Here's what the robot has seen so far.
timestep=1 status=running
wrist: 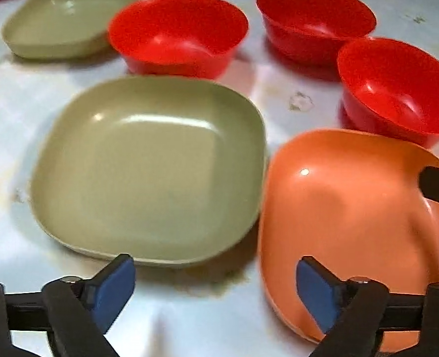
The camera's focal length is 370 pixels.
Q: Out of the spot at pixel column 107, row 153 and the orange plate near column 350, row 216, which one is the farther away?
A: The spot at pixel column 107, row 153 is deeper.
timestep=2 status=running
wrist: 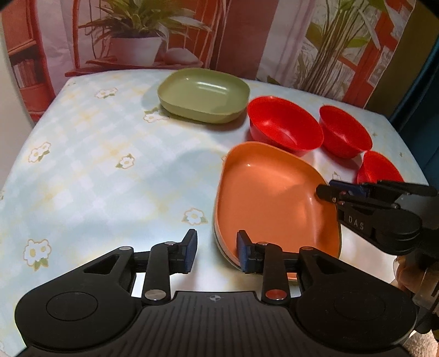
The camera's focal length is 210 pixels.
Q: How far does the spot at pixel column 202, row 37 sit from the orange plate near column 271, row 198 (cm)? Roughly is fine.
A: They're about 44 cm apart.
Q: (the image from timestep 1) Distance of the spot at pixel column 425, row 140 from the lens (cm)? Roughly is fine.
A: That's 24 cm.
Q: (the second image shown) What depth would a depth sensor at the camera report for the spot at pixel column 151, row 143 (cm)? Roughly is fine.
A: Estimated at 27 cm.
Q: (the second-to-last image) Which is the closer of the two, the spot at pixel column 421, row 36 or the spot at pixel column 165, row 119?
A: The spot at pixel column 165, row 119, it seems.
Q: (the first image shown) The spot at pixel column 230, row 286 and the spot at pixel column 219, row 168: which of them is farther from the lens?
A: I'd go with the spot at pixel column 219, row 168.
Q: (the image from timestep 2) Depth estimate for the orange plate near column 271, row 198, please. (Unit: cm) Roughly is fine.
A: Approximately 23 cm.
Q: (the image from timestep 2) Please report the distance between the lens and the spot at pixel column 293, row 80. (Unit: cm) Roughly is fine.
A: Its depth is about 51 cm.
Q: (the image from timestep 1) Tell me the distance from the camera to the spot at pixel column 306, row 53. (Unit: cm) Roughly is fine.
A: Around 31 cm.
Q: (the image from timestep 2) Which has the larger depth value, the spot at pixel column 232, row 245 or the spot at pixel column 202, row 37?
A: That's the spot at pixel column 202, row 37.
